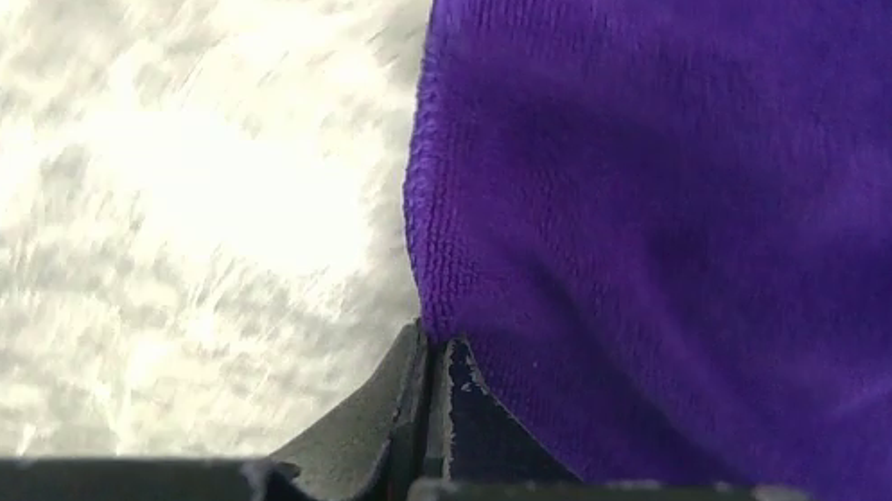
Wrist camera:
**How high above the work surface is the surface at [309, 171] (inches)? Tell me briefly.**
The surface at [309, 171] is 0 in above the work surface.

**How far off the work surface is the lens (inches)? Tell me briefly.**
The lens's height over the work surface is 6 in.

